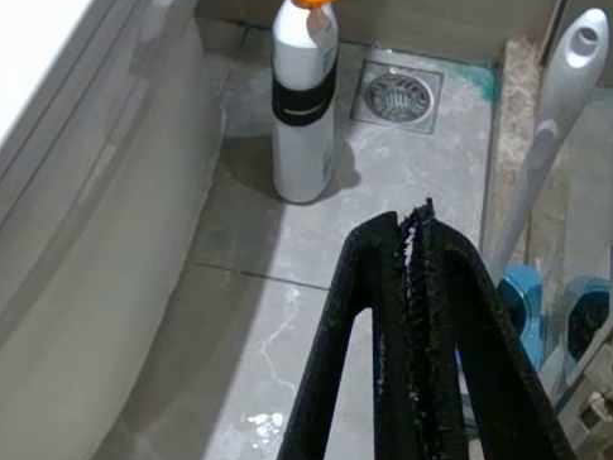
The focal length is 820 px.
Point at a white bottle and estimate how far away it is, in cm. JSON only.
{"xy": [306, 23], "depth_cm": 70.1}
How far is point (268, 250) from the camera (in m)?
0.871
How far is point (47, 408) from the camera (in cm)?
64.2
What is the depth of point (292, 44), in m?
0.711
